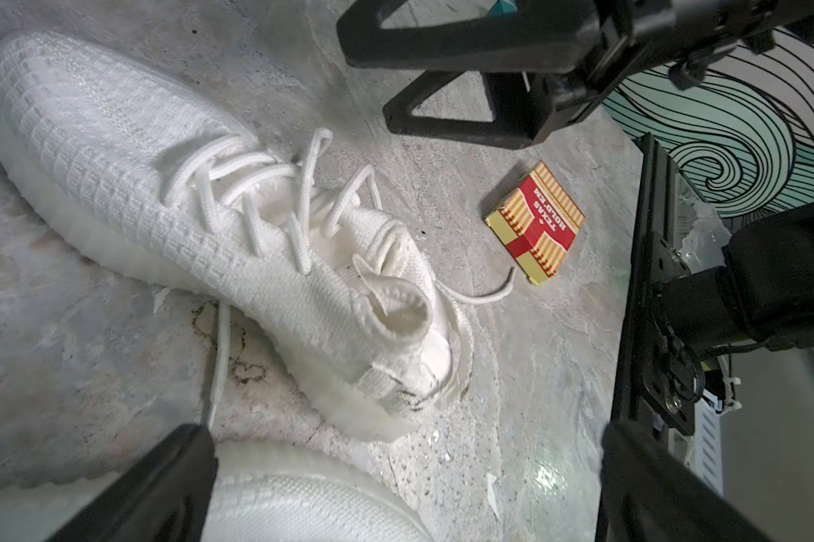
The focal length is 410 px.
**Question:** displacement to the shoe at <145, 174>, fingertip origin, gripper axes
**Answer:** Shift 10.2 cm to the left, 2.9 cm up and 8.7 cm forward.

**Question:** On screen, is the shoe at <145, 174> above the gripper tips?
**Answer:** Yes.

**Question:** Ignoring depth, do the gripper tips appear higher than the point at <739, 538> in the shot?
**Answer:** Yes.

